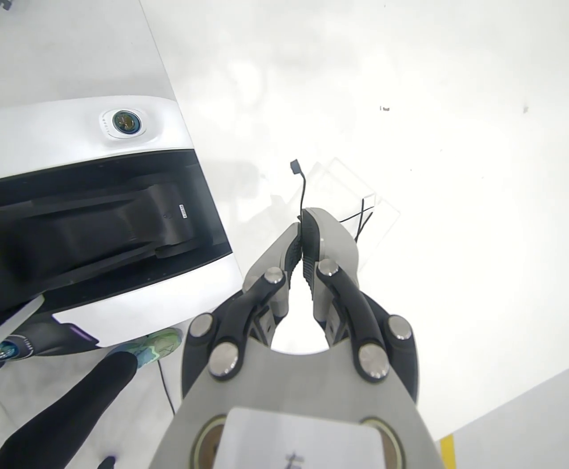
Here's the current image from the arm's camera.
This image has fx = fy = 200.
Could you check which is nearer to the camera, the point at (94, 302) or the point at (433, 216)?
point at (433, 216)
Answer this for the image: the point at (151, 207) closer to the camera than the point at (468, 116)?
no
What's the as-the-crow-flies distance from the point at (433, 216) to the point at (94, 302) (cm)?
72.2
